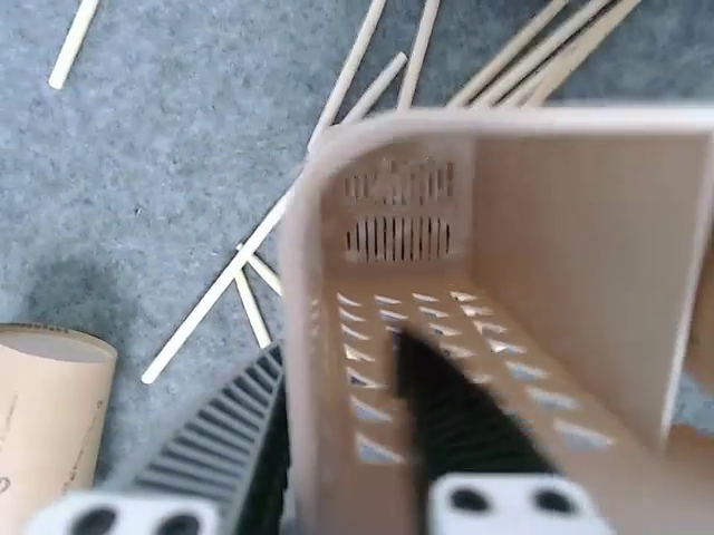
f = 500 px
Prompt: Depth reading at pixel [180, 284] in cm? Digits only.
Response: 24.7

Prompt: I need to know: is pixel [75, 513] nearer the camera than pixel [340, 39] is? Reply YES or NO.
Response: YES

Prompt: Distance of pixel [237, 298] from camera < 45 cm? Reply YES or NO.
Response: YES

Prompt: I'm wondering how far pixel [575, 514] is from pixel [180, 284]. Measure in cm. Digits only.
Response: 21.2

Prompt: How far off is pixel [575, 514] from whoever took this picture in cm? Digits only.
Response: 7.2

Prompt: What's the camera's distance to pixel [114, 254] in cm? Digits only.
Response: 24.7

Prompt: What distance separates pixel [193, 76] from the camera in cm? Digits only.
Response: 23.5

